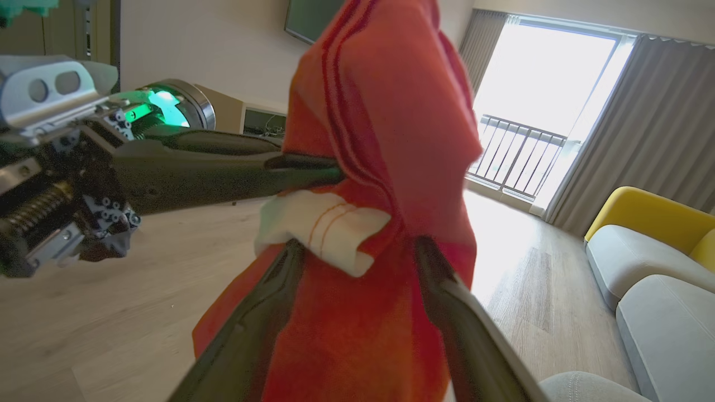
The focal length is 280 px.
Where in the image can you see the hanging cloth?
(391, 111)

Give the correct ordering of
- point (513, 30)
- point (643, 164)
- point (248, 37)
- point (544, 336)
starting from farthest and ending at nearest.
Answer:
1. point (513, 30)
2. point (643, 164)
3. point (248, 37)
4. point (544, 336)

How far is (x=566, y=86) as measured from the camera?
3.140m

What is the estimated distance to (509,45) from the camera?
3384 millimetres

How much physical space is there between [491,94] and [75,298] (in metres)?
4.115

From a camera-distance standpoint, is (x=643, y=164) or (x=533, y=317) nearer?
(x=533, y=317)

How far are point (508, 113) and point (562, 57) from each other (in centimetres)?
80.8

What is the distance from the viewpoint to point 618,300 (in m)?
1.401

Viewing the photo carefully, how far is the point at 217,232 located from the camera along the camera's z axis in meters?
1.110

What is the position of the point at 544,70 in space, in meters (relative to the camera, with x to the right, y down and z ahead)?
(2.236, -1.564, 3.228)

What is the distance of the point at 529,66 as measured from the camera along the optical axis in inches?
129.91

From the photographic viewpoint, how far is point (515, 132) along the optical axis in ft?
11.371

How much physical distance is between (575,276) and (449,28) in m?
2.851

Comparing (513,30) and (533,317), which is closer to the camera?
(533,317)

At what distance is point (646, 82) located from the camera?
2.663m

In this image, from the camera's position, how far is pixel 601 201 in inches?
116.22

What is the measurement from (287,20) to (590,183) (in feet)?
11.150

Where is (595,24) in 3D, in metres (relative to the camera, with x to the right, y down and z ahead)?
(2.462, -1.835, 2.739)
